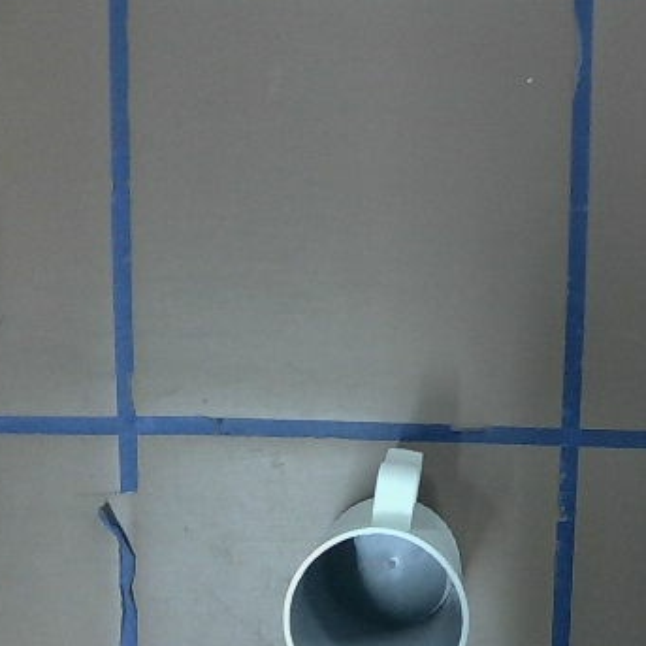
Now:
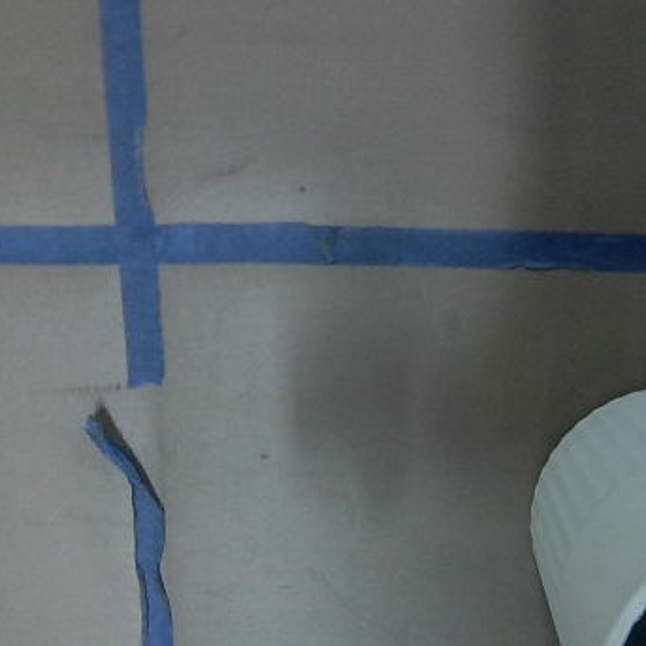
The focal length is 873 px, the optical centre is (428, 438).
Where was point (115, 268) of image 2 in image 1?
[116, 436]
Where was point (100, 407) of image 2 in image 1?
[106, 503]
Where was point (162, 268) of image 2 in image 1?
[139, 436]
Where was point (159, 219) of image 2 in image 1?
[138, 414]
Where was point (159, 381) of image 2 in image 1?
[135, 490]
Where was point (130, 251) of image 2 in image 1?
[124, 428]
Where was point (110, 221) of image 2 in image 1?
[114, 414]
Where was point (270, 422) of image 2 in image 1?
[188, 512]
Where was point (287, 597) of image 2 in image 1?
[196, 605]
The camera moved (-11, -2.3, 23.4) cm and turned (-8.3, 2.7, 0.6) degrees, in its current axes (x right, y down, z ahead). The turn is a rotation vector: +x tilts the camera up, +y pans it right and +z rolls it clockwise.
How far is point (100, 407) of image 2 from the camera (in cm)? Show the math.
Same point in image 1: (106, 503)
Lens distortion: small
Corrected for the turn = (106, 503) rotated by (8.3, -2.7, -0.6) degrees = (59, 380)
Shift in x = 59 - 100 = -41 px
Pixels from centre = 59 - 428 = -369 px
Depth = (focal length * move right - pixels from centre * move ahead) / shift = (873 * (-11) - (-369) * 23.4) / (-41) = (-9603 - (-8634.6)) / (-41) = -968.4 / (-41) = 23.6 cm
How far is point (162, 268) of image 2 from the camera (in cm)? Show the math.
Same point in image 1: (139, 436)
Lens distortion: small
Corrected for the turn = (139, 436) rotated by (8.3, -2.7, -0.6) degrees = (88, 311)
Shift in x = 88 - 162 = -74 px
Pixels from centre = 88 - 428 = -340 px
Depth = (focal length * move right - pixels from centre * move ahead) / shift = (873 * (-11) - (-340) * 23.4) / (-74) = (-9603 - (-7956)) / (-74) = -1647 / (-74) = 22.3 cm
